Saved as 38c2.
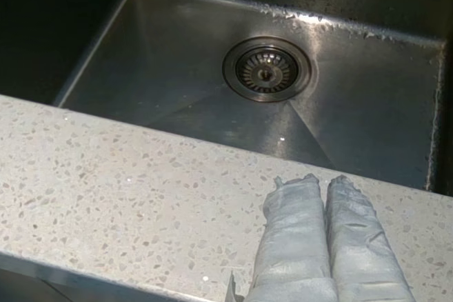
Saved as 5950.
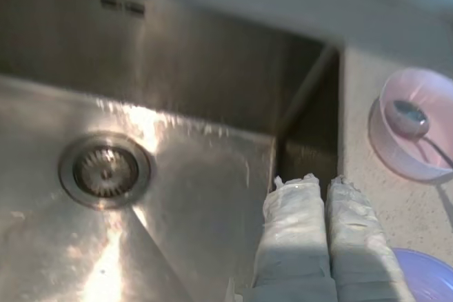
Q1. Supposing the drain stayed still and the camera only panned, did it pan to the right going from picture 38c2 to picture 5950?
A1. yes

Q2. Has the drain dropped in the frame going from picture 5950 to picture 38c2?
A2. no

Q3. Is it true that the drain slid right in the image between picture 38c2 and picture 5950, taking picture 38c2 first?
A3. no

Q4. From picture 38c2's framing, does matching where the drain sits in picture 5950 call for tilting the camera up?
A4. yes

